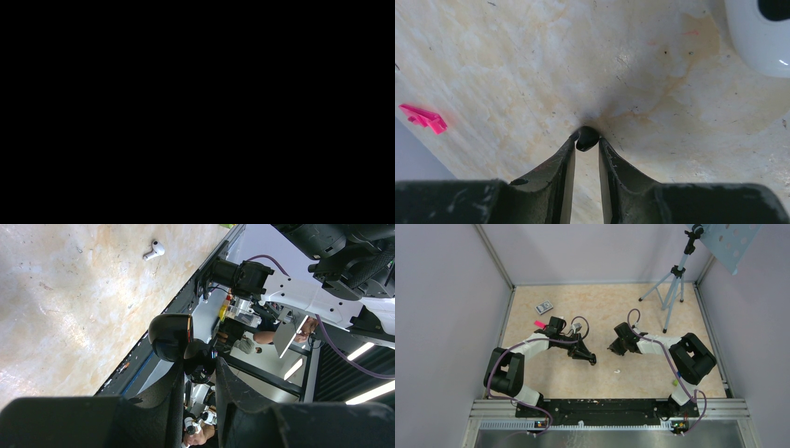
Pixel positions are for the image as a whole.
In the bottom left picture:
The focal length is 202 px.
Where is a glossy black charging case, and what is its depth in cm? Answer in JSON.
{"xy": [170, 335], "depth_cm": 13.0}
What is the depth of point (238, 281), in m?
0.482
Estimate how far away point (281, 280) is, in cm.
44.7
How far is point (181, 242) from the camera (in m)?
0.320
